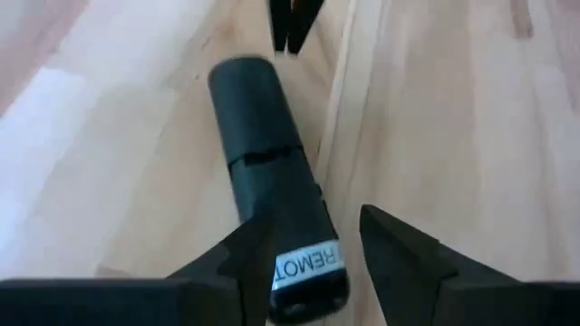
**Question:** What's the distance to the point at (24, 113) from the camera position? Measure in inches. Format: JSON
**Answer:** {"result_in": 6.9}

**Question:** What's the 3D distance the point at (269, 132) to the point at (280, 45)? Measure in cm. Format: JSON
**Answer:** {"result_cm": 3.7}

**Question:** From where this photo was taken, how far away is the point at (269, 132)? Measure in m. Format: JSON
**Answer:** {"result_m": 0.133}

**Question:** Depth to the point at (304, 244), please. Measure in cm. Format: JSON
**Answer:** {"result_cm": 11.0}

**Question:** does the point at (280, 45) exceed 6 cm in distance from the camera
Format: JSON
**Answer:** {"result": true}

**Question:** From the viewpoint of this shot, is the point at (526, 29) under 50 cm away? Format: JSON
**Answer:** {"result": true}

